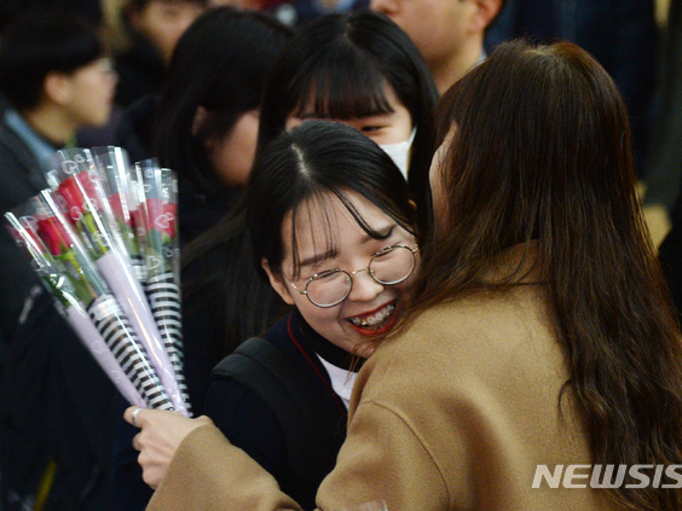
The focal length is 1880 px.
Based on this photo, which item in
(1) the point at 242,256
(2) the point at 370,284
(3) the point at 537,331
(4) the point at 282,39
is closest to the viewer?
(3) the point at 537,331

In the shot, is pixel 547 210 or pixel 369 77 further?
pixel 369 77

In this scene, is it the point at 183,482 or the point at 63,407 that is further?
the point at 63,407

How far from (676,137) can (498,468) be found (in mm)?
4637

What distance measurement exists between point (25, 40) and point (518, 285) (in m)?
5.47

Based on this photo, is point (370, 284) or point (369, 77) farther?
point (369, 77)

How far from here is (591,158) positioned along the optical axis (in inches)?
109

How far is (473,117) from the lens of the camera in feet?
9.32

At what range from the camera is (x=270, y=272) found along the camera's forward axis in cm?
353

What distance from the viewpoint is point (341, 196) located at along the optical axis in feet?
10.8

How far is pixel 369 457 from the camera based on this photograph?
2639mm

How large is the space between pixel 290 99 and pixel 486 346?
1.73 meters

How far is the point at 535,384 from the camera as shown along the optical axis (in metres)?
2.69

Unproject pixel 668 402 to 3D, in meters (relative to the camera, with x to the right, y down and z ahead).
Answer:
(0.50, 0.22, 2.86)

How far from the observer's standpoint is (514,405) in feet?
8.71

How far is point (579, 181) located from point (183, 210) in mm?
2047

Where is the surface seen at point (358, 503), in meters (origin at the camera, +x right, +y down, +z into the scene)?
(0.02, 0.35, 2.65)

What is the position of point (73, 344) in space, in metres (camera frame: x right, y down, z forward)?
(-0.66, 0.22, 4.61)

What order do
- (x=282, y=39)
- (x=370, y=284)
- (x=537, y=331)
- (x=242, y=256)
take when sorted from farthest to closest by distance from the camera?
(x=282, y=39) → (x=242, y=256) → (x=370, y=284) → (x=537, y=331)

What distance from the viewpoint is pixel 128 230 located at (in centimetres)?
357

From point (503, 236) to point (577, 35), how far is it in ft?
18.9

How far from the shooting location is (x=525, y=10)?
28.1 ft

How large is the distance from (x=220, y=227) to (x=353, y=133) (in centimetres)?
87
